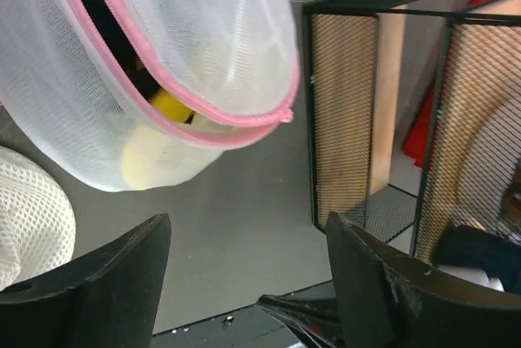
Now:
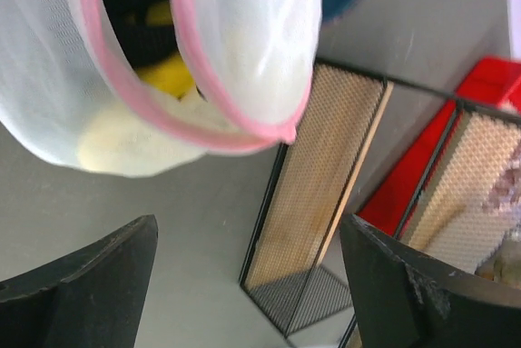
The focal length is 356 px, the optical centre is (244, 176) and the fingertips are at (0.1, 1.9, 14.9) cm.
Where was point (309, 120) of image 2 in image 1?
[324, 65]
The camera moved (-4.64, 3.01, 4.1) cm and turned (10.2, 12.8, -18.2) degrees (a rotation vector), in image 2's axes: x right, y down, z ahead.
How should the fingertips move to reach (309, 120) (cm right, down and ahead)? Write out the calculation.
In image 1: (324, 65)
Lens distortion: small
Corrected for the turn = (324, 65) rotated by (-10.2, -12.8, 18.2) degrees = (262, 149)
Shift in x = 262 - 309 = -47 px
Pixels from centre = 262 - 244 = 18 px
Depth = (focal length * move right - pixels from centre * move ahead) / shift = (356 * (-4.64) - 18 * 4.1) / (-47) = (-1651.84 - 73.8) / (-47) = -1725.64 / (-47) = 36.7 cm
Right of the camera = (x - centre x) * depth / focal length = (309 - 244) * 36.7 / 356 = 6.7 cm
Down from the camera = (y - centre y) * depth / focal length = (120 - 176) * 36.7 / 356 = -5.8 cm
Offset = (right, down, depth) - fingertips = (6.7, -5.8, 36.7) - (0.1, 1.9, 14.9) = (6.6, -7.7, 21.8) cm
Would the fingertips close on that exact spot? no
